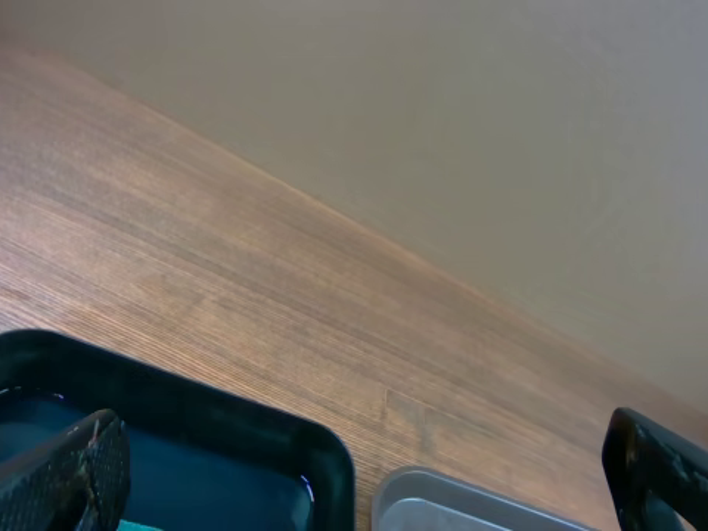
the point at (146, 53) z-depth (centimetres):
55.4
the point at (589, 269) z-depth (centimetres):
62.0
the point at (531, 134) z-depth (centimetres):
54.6
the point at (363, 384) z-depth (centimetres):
38.0
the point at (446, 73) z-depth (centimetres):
52.5
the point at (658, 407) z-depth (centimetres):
63.5
